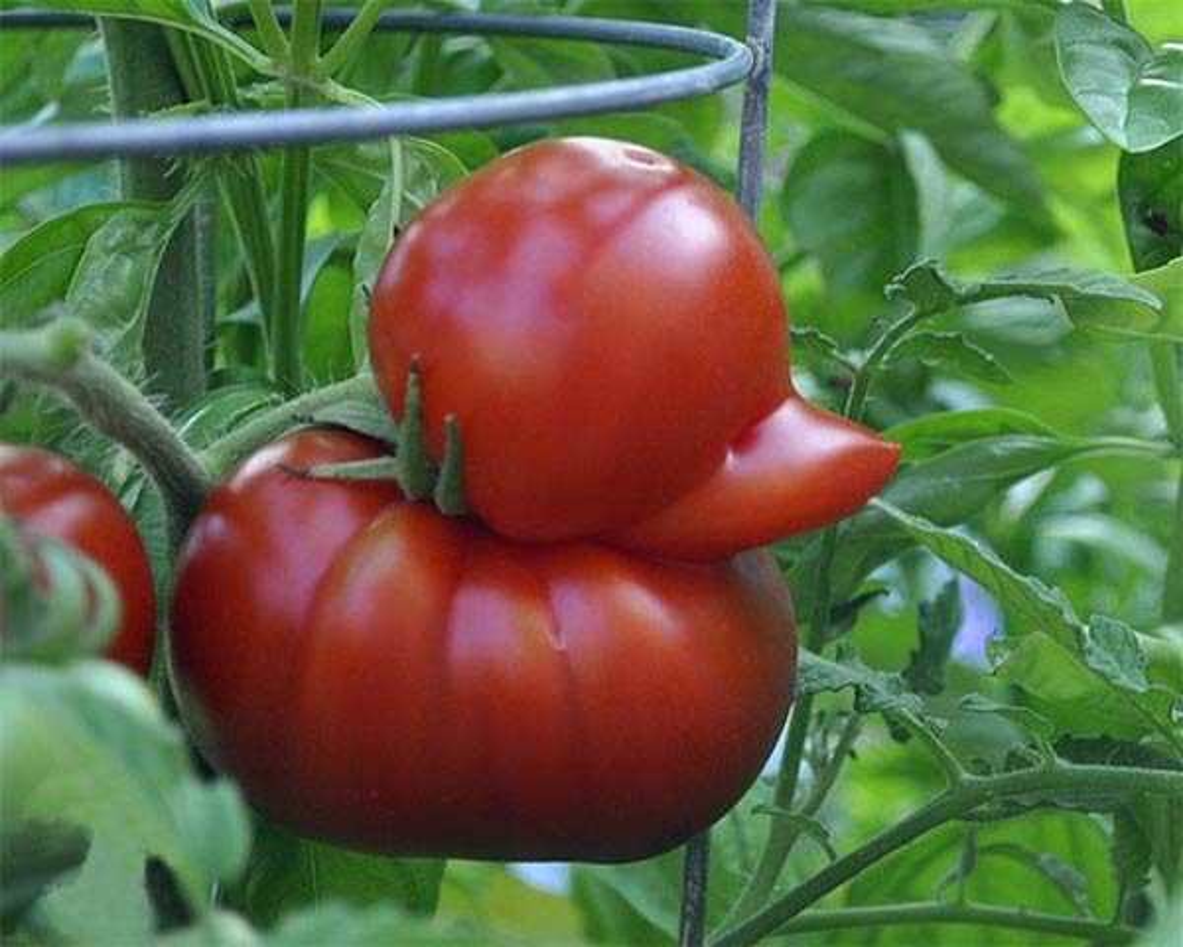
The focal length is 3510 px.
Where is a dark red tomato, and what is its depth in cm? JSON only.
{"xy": [468, 669], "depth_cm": 55.5}
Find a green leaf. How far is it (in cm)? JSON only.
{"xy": [939, 498], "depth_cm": 75.3}
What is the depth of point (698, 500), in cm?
56.7
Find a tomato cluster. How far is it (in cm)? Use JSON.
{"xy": [556, 547], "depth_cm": 56.8}
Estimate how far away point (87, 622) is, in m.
0.487
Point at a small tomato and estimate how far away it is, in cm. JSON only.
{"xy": [614, 356], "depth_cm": 54.8}
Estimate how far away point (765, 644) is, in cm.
58.1
